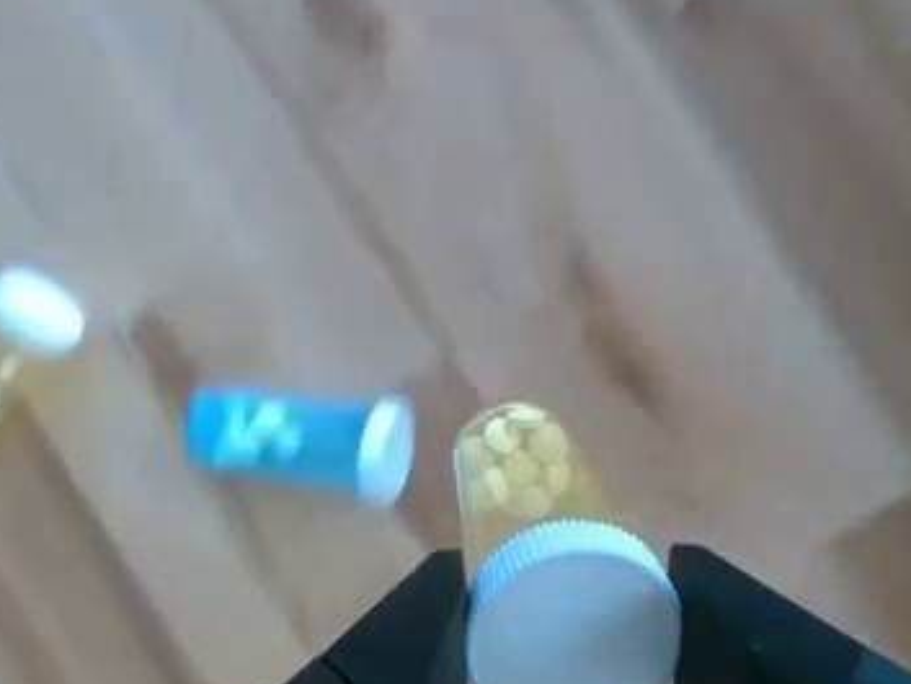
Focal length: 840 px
Q: Give me the longest visible dimension of the blue bottle seen at column 298, row 440. (in cm) A rough figure will do. Digits only.
A: 7
Q: The blue bottle seen at column 298, row 440 — how wide is it in reality, in cm? A rough figure will do. Digits only.
A: 3
Q: Depth-wise, which is further back, the yellow bottle seen at column 517, row 465 or the blue bottle seen at column 298, row 440?
A: blue bottle
